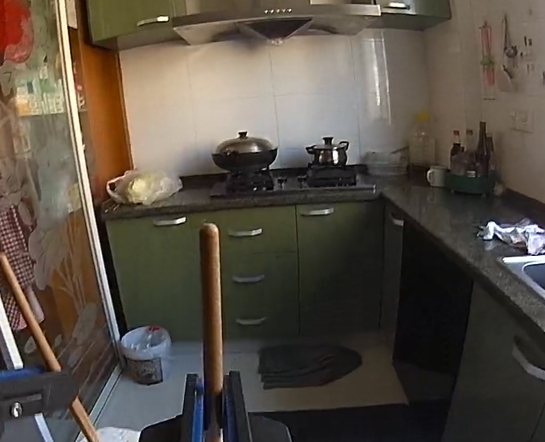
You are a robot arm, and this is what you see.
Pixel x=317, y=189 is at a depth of 1.92 meters.
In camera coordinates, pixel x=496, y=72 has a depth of 1.62 meters.
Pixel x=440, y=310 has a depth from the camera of 1.23 meters.
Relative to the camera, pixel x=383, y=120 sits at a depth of 2.32 meters.
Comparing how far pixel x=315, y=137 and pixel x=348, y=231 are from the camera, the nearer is pixel x=348, y=231.
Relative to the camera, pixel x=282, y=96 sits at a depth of 2.27 meters.
